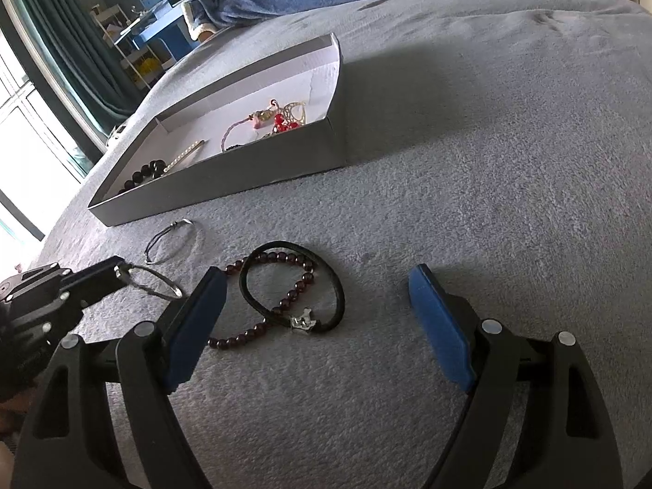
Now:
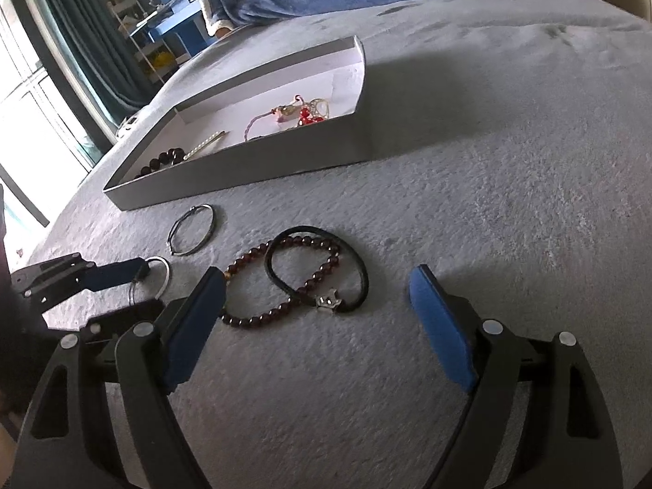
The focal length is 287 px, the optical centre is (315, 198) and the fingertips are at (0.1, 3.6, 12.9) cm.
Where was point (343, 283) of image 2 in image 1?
[318, 302]
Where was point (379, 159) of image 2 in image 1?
[356, 164]
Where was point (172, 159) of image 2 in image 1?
[153, 171]
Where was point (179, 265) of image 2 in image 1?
[161, 284]
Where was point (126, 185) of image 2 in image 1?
[109, 202]
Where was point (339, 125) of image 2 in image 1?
[313, 130]
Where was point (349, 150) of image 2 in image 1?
[325, 156]
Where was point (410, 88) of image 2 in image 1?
[390, 85]
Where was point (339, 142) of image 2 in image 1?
[314, 148]
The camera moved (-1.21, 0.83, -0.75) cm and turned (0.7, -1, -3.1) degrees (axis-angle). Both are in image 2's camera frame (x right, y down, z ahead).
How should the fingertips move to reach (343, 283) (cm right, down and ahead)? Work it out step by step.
Match in image 1: (318, 302)
Lens distortion: small
Corrected for the turn = (318, 302) rotated by (-0.7, 1, 3.1) degrees = (317, 306)
Parallax in x = 317 - 343 = -26 px
Pixels from centre = 317 - 315 = 2 px
Depth = (focal length * move right - pixels from centre * move ahead) / parallax = (287 * (-1.21) - 2 * (-0.75)) / (-26) = (-347.27 - (-1.5)) / (-26) = -345.77 / (-26) = 13.3 cm
Right of the camera: about 1.4 cm
Down from the camera: about 4.1 cm
Offset = (right, down, depth) - fingertips = (1.4, 4.1, 13.3) - (0.1, 3.6, 12.9) = (1.3, 0.5, 0.4) cm
Between the fingers? yes
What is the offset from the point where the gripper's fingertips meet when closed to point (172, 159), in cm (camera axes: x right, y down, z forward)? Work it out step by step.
Match in image 1: (153, 171)
Lens distortion: too large to triangulate
Depth: about 31.6 cm
Right of the camera: about -17.4 cm
Down from the camera: about -4.8 cm
Offset = (right, down, depth) - fingertips = (-17.4, -4.8, 31.6) - (0.1, 3.6, 12.9) = (-17.5, -8.4, 18.7) cm
Between the fingers? no
